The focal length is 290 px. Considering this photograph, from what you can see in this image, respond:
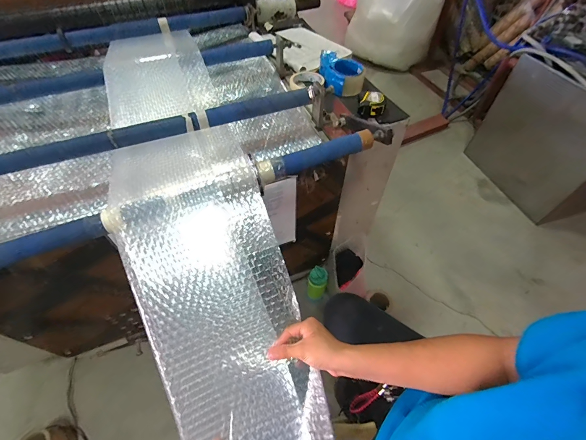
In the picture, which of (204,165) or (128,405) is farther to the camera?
(128,405)

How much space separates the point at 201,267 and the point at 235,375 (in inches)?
6.73

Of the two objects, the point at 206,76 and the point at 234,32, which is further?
the point at 234,32

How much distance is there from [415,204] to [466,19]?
1622 millimetres

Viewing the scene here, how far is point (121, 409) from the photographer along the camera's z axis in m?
1.090

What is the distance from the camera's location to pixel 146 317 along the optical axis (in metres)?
0.430

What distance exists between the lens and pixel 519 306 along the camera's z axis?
1194 mm

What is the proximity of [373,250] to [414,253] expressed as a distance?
195mm

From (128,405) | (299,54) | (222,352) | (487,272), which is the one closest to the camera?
(222,352)

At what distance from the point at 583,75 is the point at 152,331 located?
5.472 feet

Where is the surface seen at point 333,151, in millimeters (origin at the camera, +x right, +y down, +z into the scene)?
(74, -124, 529)

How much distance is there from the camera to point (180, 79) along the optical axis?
2.276 feet

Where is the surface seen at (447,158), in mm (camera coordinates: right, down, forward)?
(913, -363, 1729)

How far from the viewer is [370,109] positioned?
0.723m

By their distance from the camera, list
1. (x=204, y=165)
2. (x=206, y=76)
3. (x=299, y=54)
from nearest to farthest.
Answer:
1. (x=204, y=165)
2. (x=206, y=76)
3. (x=299, y=54)

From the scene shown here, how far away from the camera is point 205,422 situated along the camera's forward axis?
0.425 metres

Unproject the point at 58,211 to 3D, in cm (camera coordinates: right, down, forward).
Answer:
(-45.2, -1.7, 56.4)

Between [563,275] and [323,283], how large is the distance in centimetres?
104.5

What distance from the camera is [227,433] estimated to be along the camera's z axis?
1.401ft

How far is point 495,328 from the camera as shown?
115.4cm

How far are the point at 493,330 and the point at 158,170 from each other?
4.303 ft

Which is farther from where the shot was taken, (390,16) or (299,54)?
(390,16)

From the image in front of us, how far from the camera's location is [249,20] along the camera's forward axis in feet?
3.155
